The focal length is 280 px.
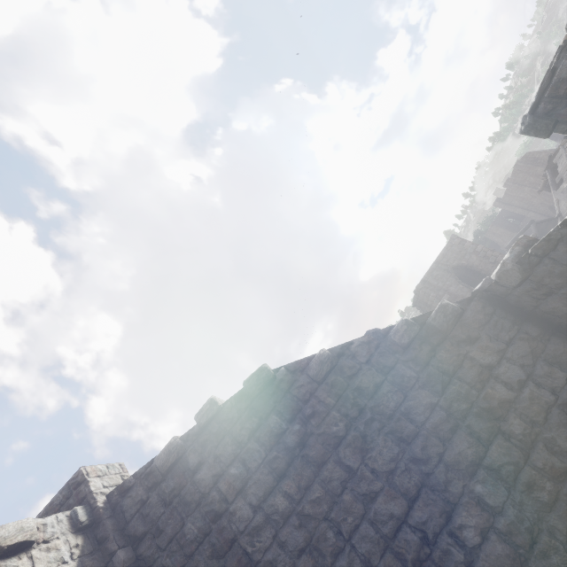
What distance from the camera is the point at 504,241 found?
61.3 meters

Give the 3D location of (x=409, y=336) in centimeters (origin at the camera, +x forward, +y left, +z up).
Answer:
(599, -267, -111)

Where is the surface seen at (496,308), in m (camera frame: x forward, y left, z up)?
(5.86, -4.40, -0.52)

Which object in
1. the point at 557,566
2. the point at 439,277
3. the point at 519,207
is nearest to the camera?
the point at 557,566

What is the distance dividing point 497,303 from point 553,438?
2465 mm

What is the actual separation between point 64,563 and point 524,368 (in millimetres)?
8834

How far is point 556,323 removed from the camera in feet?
17.6

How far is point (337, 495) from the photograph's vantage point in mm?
5031

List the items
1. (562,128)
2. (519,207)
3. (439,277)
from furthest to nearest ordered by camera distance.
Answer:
(519,207) → (439,277) → (562,128)

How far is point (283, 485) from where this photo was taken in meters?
5.34

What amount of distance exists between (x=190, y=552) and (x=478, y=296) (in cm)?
761

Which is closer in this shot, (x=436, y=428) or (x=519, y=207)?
(x=436, y=428)

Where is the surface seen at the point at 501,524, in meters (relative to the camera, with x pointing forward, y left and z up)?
(4.32, -3.32, -3.66)

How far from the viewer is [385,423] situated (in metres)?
5.36

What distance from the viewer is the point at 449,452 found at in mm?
4902

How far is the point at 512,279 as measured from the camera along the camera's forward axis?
5.14 m

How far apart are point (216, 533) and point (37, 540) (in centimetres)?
301

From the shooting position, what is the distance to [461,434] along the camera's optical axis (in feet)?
16.4

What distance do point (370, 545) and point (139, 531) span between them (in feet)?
14.7

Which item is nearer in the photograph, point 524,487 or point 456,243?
point 524,487

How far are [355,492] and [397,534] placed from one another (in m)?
0.80

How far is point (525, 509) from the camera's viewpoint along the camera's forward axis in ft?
14.2
